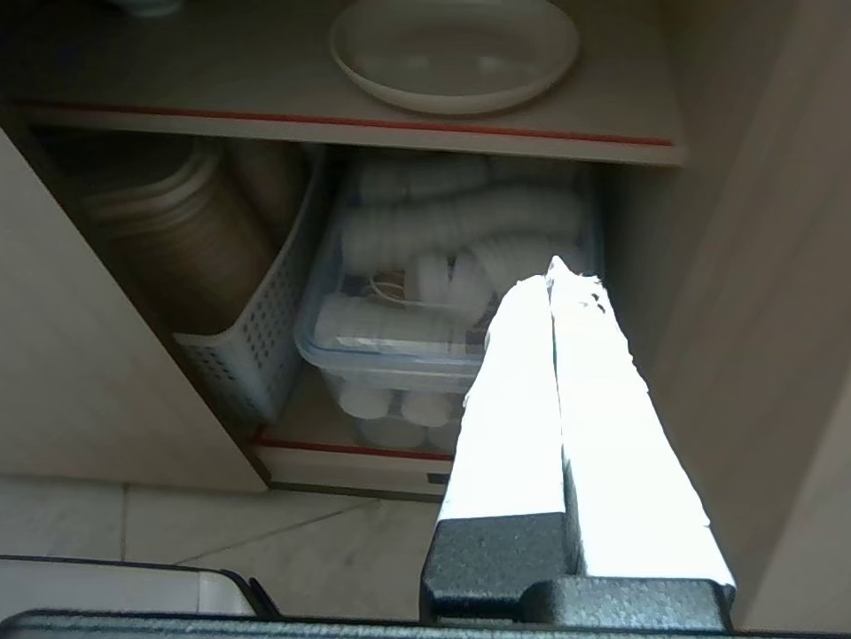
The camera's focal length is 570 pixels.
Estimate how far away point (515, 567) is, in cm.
6.7
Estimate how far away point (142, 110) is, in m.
0.431
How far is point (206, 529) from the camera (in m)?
0.725
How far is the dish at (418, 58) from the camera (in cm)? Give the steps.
Actual size ≈ 19.5 cm
Endpoints: (332, 58), (577, 58)
Size in pixels = 577 − 332 = 245 px
Distance = focal length × actual size ÷ size in pixels = 570 × 19.5 ÷ 245 = 45.4 cm
